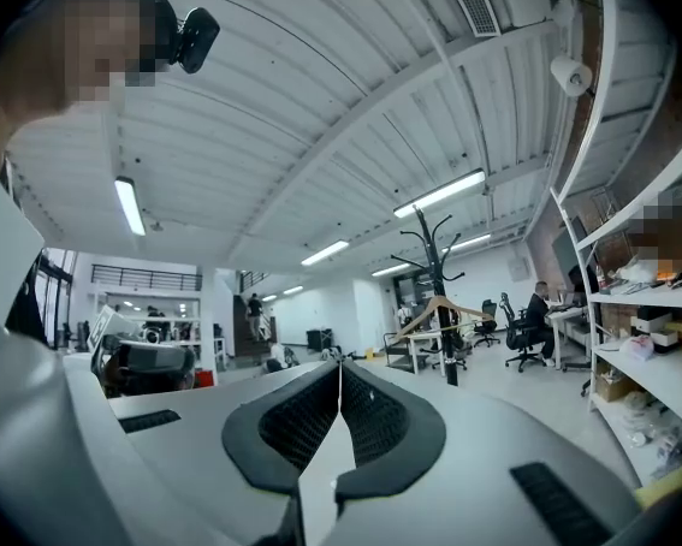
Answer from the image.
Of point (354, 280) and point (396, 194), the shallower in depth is point (396, 194).
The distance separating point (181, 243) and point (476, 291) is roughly 7.59m.
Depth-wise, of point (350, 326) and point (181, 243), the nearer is point (181, 243).
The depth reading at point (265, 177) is 1.94m.
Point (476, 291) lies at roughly 4.65m from the camera.
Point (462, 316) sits 2.86m from the camera.
